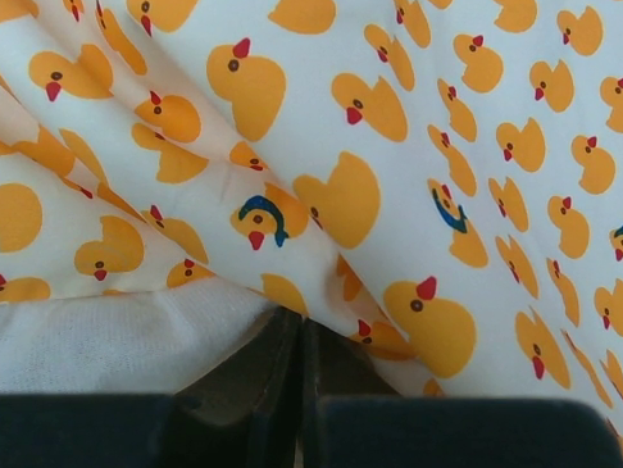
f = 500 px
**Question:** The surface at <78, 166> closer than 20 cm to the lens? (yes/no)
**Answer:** Yes

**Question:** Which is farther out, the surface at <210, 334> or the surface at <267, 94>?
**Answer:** The surface at <210, 334>

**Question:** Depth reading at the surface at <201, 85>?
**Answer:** Approx. 8.2 cm

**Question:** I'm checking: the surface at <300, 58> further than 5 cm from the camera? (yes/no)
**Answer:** Yes

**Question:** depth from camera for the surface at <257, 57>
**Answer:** Approx. 7.9 cm

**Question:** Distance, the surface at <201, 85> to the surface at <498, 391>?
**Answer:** Approx. 7.0 cm

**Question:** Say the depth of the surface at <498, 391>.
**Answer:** Approx. 8.1 cm

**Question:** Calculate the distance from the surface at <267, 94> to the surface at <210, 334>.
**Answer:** Approx. 5.7 cm

